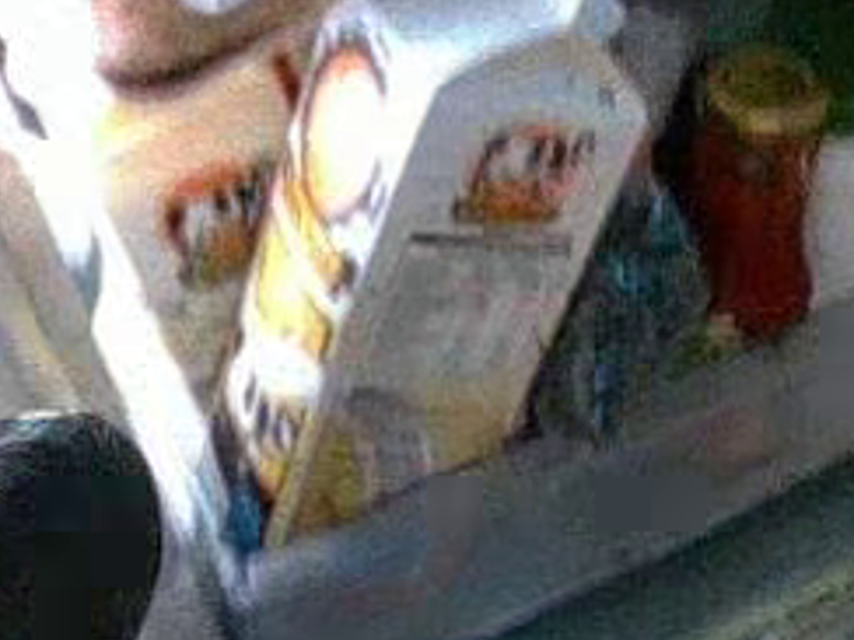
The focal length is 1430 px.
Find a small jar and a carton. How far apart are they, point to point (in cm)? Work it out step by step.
Small jar: at (754, 183), depth ≈ 44.3 cm
Carton: at (418, 229), depth ≈ 37.6 cm
Difference in the image plane ≈ 10.3 cm
Depth difference = 44.3 − 37.6 = 6.7 cm
Total distance = √(difference in the image plane² + depth difference²) = √(10.3² + 6.7²) = 12.3 cm
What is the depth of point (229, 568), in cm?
43.2
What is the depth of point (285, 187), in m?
0.411
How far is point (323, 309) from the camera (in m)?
0.394
